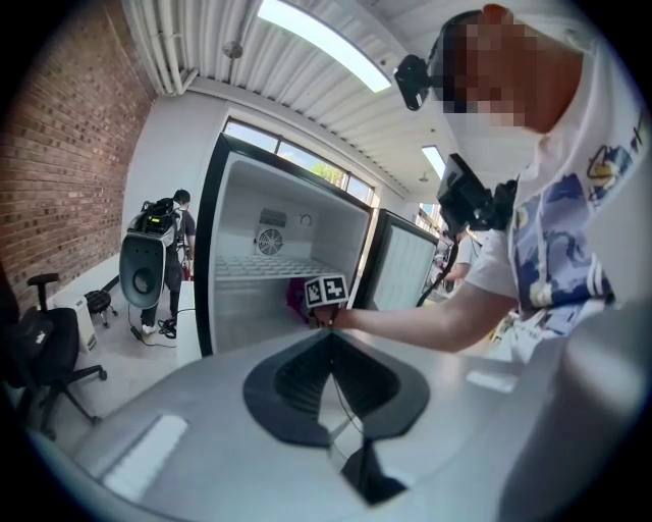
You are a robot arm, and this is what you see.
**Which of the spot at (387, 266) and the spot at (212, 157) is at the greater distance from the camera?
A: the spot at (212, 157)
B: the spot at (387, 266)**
B

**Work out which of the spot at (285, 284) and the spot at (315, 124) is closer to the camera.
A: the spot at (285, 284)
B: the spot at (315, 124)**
A

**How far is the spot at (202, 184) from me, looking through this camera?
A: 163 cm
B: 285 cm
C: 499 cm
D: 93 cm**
A

